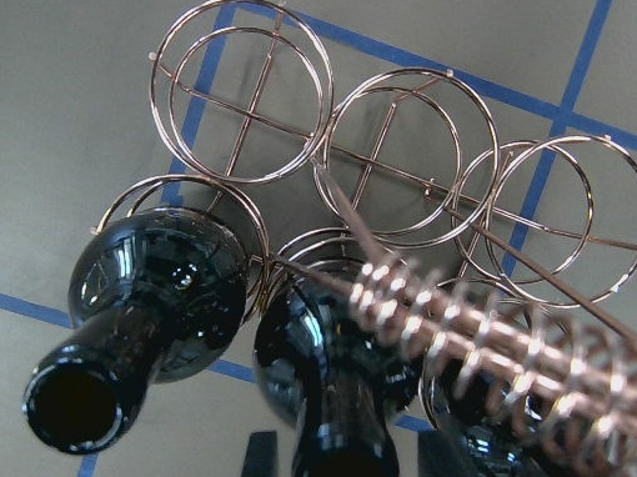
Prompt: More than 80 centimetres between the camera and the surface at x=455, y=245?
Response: no

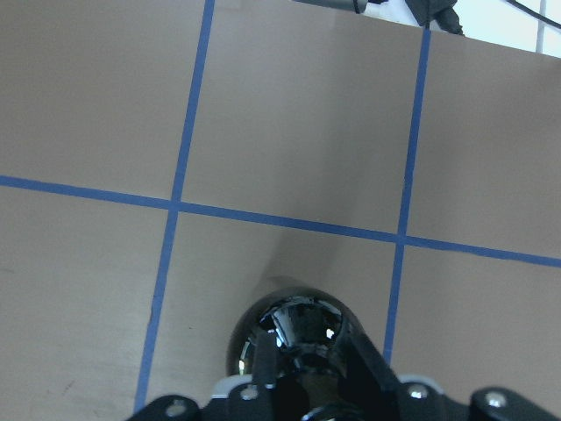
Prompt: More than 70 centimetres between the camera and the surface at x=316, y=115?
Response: no

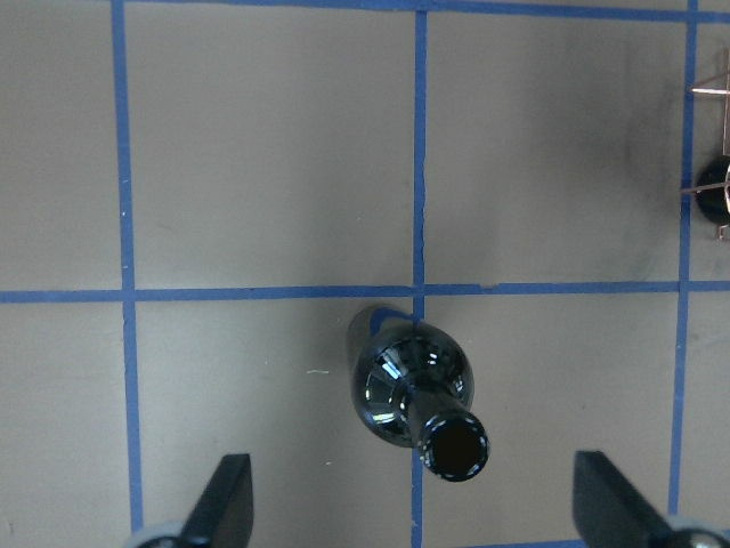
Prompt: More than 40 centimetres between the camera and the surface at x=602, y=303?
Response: yes

